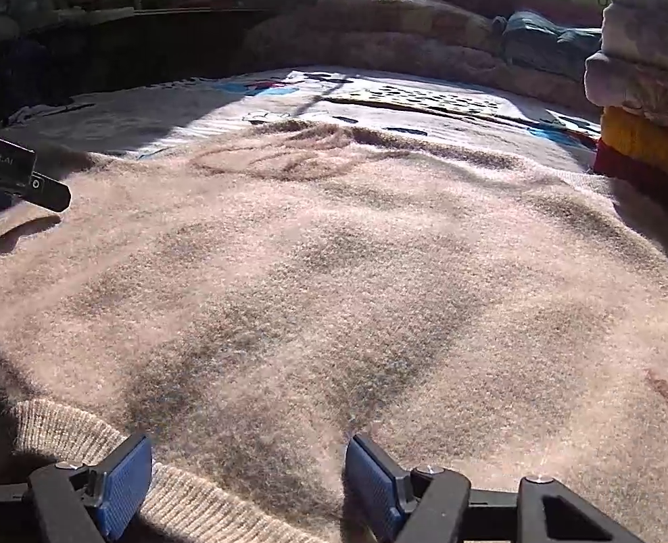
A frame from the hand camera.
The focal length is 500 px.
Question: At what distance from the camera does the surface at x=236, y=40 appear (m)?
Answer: 1.66

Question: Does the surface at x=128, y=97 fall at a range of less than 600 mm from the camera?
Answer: No

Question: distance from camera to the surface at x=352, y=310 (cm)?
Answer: 23

